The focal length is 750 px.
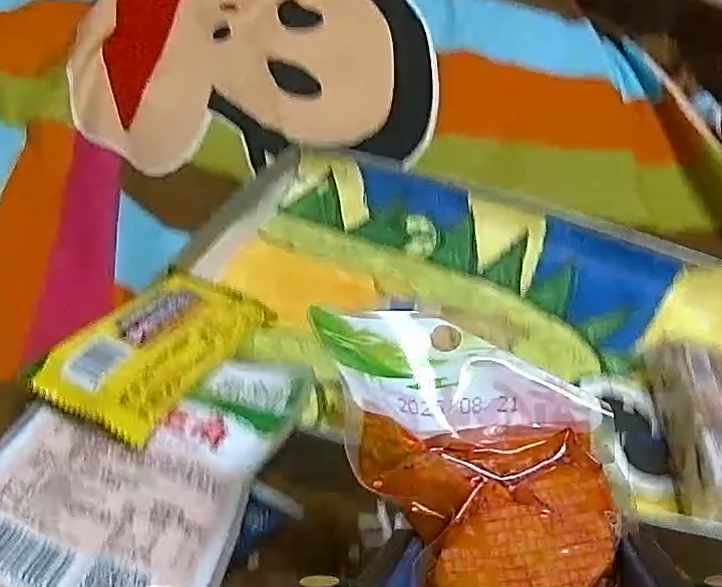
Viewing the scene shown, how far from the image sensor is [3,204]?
37.6 centimetres

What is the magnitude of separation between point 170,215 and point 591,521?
33.9cm

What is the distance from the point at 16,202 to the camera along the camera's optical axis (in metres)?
0.382

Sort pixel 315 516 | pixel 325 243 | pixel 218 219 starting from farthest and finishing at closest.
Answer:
1. pixel 325 243
2. pixel 218 219
3. pixel 315 516

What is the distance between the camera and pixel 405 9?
62.3 cm

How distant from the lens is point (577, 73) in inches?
25.22

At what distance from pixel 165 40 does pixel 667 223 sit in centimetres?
41.4

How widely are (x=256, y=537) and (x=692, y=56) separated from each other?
2.927 feet

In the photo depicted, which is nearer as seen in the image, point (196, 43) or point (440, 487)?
point (440, 487)

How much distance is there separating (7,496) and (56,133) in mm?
264

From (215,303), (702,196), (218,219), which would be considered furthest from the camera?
(702,196)

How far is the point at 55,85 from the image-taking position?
0.446 m

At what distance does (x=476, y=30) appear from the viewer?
63.2 centimetres

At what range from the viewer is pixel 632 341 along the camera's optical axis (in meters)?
0.431

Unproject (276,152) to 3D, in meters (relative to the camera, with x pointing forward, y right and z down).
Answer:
(0.517, -0.062, -0.099)

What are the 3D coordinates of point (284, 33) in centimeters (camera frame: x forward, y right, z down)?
(56.9, -6.8, -20.6)

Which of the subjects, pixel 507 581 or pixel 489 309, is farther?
pixel 489 309

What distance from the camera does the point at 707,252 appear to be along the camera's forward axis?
54.0cm

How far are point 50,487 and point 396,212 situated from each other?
31.4 centimetres

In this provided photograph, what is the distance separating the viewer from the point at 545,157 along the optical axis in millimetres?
578

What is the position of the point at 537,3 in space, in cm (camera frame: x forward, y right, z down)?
(68.3, 16.2, -29.0)

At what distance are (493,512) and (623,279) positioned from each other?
0.365 meters

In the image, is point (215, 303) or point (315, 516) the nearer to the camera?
point (315, 516)
